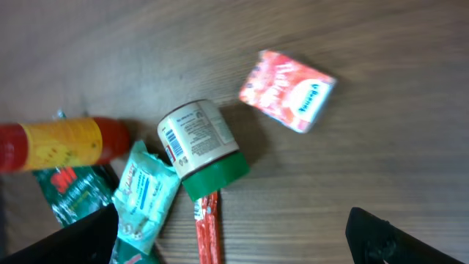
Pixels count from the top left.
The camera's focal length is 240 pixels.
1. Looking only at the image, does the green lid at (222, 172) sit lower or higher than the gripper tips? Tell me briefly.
In the image, the green lid at (222, 172) appears higher than the gripper tips.
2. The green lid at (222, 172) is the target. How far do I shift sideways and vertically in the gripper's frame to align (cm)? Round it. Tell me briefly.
Move 1 cm left and 5 cm down.
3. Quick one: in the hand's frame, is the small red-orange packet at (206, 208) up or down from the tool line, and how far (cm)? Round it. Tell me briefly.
Shift 12 cm down.
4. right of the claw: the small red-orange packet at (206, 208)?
No
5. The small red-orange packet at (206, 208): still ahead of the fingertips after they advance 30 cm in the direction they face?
No
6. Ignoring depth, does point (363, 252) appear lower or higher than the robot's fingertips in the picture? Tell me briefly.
Point (363, 252) is lower in the picture.
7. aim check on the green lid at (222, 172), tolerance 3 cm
No
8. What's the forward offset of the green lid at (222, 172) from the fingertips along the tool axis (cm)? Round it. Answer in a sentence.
Measured along the approach axis, the fingertips are short of the green lid at (222, 172) by 10 cm.
